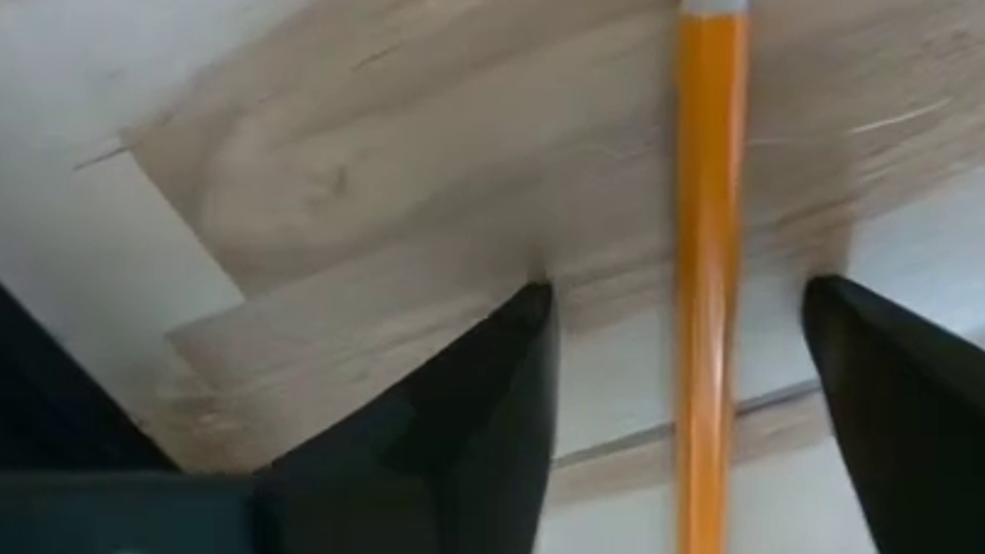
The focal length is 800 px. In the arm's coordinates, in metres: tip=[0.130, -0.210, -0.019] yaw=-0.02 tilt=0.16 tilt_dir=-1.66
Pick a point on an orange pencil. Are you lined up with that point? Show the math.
Orange pencil: at (704, 248)
Going straight down, the gripper lands at: (686, 317)
Error right in the image ≈ 0.002 m
Error up in the image ≈ 0.013 m
Image right, in the arm's axes = (cos(yaw), sin(yaw)) = (cos(-0.02), sin(-0.02)) = (1.000, -0.020)
Image up, in the arm's axes = (-sin(yaw), cos(yaw)) = (0.020, 1.000)
Move = error right * image right + error up * image up = 0.002 * (1.000, -0.020) + 0.013 * (0.020, 1.000) = (0.002, 0.013) m
Target = tip + move = (0.130, -0.210) + (0.002, 0.013) = (0.132, -0.197) m
Length of the move = sqrt(0.002^2 + 0.013^2) = 0.013 m
Lined up (within 0.02 m)? 0.013 < 0.02, so yes
